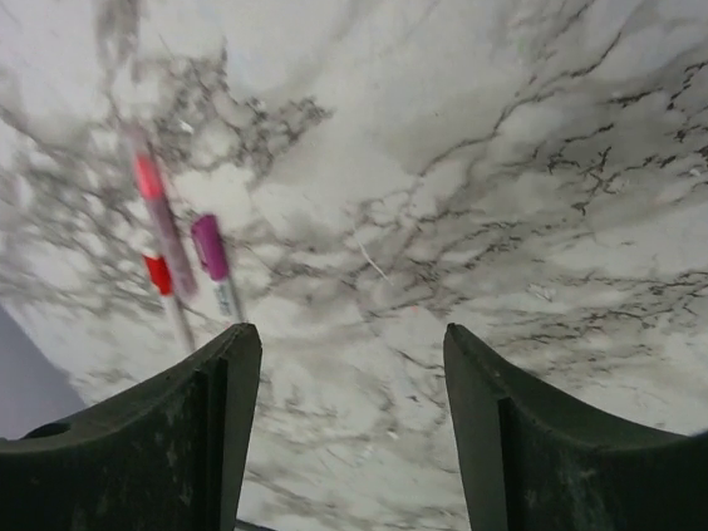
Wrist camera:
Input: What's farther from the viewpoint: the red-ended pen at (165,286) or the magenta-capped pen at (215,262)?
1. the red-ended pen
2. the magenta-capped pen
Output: 1. the red-ended pen
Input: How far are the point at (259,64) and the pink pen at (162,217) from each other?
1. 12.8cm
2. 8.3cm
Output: 1. 12.8cm
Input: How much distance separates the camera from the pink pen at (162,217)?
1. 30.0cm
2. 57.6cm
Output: 1. 30.0cm
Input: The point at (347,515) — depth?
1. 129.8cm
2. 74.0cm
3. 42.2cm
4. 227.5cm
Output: 3. 42.2cm
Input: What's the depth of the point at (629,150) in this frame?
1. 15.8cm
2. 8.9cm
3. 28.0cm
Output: 1. 15.8cm
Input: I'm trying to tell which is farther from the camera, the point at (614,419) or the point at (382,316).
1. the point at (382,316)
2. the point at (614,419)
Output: 1. the point at (382,316)
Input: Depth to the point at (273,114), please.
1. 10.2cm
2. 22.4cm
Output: 2. 22.4cm
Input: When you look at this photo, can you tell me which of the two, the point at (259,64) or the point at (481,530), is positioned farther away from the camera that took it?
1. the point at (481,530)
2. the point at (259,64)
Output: 2. the point at (259,64)
